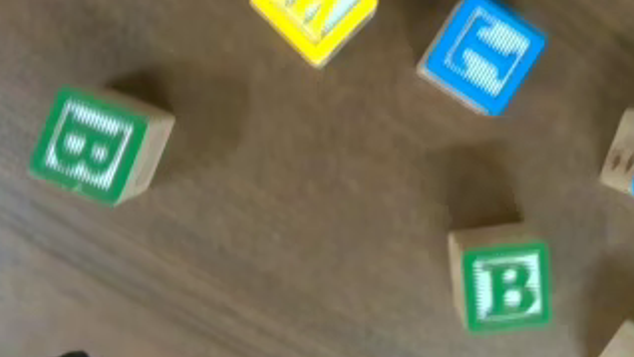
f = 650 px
which farther the point at [8, 200] or the point at [98, 96]:
the point at [8, 200]
depth of the point at [242, 14]:
0.239 meters
the point at [42, 144] depth from viewpoint:
0.220 meters
